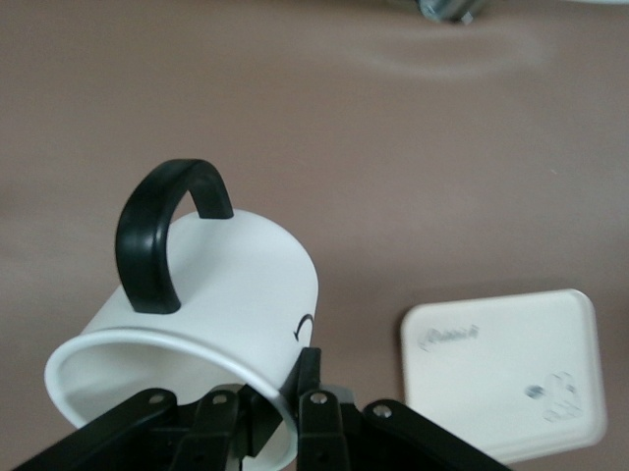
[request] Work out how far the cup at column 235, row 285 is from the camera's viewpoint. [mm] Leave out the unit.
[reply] 139
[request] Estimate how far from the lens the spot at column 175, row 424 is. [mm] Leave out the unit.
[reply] 105
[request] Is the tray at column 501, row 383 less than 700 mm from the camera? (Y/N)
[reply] Y.
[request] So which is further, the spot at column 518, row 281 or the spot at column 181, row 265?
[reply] spot at column 518, row 281
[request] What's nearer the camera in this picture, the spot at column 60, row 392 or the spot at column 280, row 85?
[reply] spot at column 60, row 392
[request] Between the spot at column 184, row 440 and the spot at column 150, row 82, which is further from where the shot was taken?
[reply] spot at column 150, row 82
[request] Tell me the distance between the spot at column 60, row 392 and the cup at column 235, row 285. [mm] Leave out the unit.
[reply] 74
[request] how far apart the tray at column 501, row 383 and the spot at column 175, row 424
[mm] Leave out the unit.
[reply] 532
